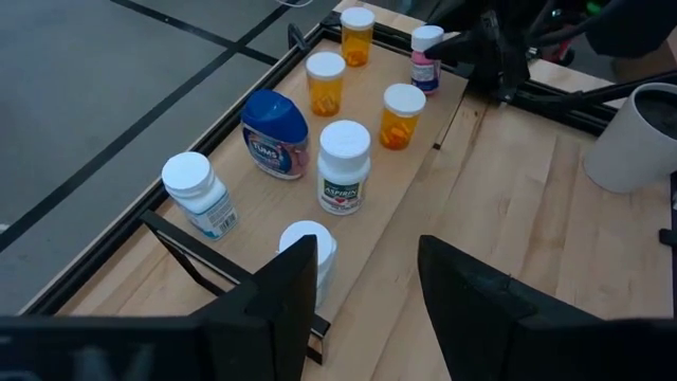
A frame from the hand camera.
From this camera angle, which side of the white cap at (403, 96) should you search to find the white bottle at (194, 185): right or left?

Left

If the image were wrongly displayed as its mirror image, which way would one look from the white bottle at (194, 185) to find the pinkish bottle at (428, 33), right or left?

Left

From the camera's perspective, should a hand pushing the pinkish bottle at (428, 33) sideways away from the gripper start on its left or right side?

Left

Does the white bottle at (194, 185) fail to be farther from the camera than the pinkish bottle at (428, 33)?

Yes

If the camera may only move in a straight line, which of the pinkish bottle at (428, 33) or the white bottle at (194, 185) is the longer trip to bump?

The pinkish bottle

